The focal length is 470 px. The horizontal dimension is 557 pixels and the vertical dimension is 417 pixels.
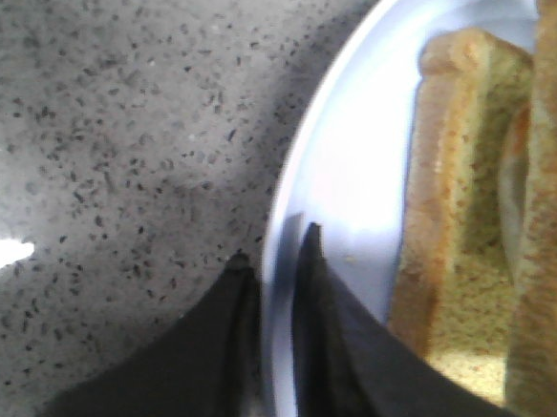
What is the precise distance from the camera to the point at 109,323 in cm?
12.5

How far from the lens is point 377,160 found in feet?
0.478

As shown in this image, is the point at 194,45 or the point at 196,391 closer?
the point at 196,391

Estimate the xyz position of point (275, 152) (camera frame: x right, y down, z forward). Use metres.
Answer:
(-0.001, -0.017, 0.138)

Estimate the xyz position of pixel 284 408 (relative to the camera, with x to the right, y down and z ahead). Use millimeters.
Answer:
(2, 52, 125)

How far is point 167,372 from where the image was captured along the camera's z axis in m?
0.066

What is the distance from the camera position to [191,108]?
12.8 cm

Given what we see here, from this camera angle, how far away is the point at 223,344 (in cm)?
7.3

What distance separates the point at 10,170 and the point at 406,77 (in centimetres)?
11.4

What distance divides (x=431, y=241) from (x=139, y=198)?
0.083 meters

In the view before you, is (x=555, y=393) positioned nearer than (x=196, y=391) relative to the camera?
No

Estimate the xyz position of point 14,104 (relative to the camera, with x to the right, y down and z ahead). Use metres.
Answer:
(-0.063, -0.025, 0.113)

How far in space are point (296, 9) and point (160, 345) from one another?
0.343 feet

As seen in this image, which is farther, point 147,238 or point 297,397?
point 147,238

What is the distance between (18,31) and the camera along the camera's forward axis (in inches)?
4.40

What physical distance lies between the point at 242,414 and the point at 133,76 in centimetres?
8.5

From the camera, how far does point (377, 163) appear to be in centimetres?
14.6

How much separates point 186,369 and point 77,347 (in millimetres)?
69

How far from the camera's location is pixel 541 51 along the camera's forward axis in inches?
4.50

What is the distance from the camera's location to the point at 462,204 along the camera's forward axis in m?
0.136

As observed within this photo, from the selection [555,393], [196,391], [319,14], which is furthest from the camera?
[319,14]

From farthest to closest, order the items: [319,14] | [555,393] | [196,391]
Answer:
[319,14] → [555,393] → [196,391]
